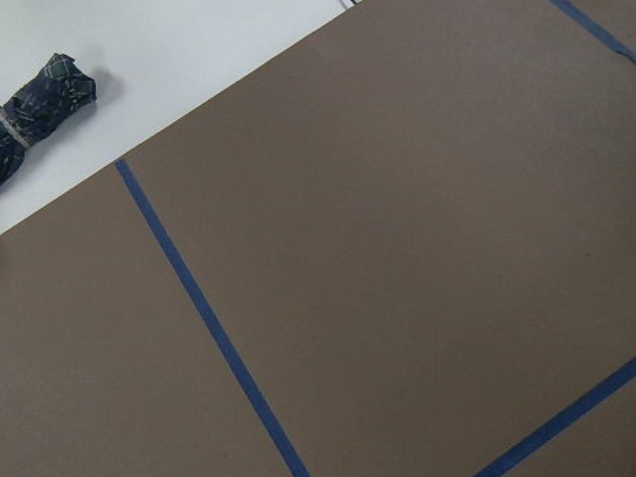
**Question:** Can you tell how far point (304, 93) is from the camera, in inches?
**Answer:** 22.6 in

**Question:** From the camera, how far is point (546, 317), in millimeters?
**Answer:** 441 mm

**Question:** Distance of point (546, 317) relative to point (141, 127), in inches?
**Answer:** 19.5 in

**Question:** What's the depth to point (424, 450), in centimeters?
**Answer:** 42.2 cm

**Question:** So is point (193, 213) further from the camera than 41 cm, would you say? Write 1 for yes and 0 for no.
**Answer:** 1

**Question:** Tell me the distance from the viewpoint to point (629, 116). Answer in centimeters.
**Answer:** 49.4 cm

